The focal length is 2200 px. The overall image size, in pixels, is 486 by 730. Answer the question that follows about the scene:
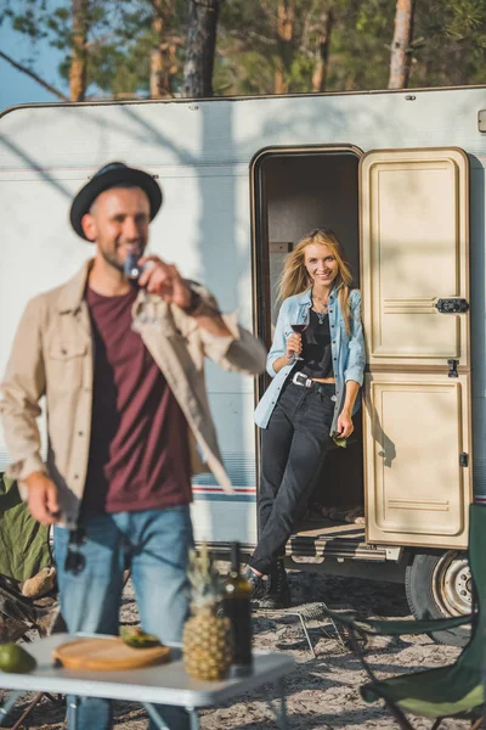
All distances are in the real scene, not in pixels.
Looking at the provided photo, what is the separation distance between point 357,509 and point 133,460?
616 centimetres

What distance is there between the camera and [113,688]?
5.36 metres

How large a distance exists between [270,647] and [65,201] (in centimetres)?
257

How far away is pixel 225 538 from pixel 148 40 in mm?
20759

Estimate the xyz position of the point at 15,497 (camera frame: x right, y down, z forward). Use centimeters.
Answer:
(-102, 59, 982)

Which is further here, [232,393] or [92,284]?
[232,393]

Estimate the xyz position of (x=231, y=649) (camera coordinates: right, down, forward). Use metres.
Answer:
(-0.03, 0.71, 5.53)

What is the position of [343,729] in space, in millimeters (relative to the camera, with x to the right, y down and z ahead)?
(393, 1427, 8624)

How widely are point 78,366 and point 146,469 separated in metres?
0.34

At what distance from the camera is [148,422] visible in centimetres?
613

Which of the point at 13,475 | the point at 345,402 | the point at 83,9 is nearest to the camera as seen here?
the point at 13,475

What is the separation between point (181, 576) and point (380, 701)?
3.35m

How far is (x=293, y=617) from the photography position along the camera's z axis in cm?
1127

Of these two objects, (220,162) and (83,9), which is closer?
(220,162)

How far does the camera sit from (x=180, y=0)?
28.3 m

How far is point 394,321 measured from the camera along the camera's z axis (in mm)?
10534

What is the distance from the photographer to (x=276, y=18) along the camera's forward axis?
38.1 metres

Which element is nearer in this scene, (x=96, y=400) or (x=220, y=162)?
(x=96, y=400)

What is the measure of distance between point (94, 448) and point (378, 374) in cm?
459

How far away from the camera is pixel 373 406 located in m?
10.6

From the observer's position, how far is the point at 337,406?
1076 centimetres

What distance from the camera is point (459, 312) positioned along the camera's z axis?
1031 cm

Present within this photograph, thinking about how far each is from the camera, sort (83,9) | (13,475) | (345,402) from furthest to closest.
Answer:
(83,9), (345,402), (13,475)
